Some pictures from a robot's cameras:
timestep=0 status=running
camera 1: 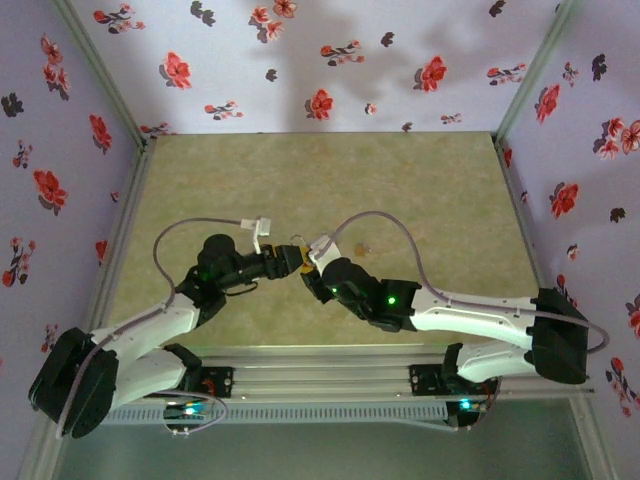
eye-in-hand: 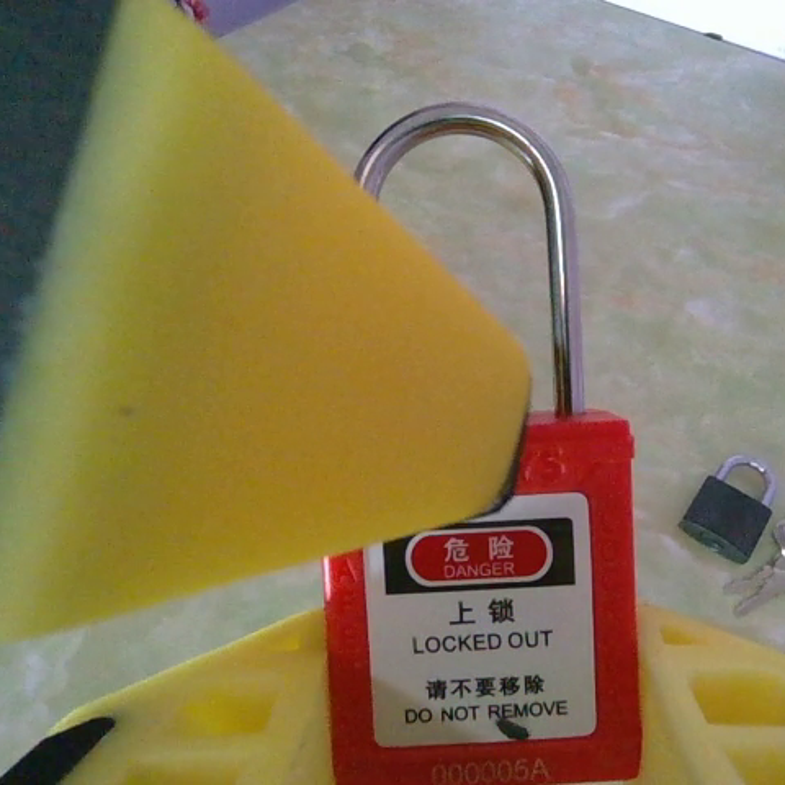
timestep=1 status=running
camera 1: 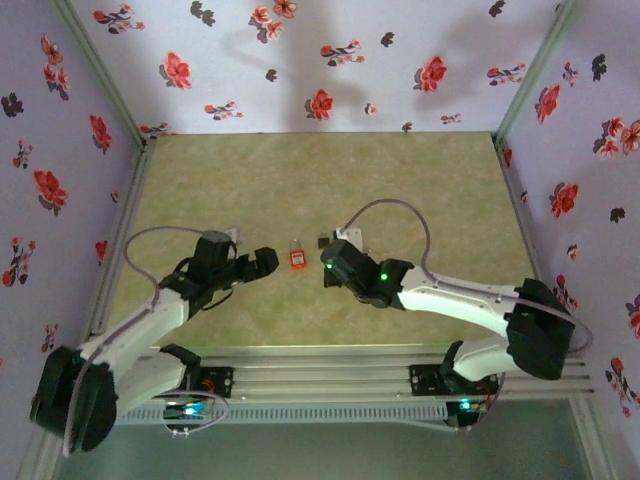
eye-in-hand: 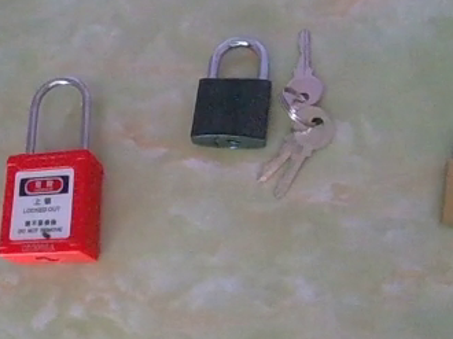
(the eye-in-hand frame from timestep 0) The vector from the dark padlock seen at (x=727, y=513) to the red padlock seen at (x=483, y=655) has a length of 24 centimeters.
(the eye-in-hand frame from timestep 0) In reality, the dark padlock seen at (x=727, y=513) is 3 centimeters wide.
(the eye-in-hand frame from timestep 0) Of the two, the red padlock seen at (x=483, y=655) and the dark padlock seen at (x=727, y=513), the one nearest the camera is the red padlock.
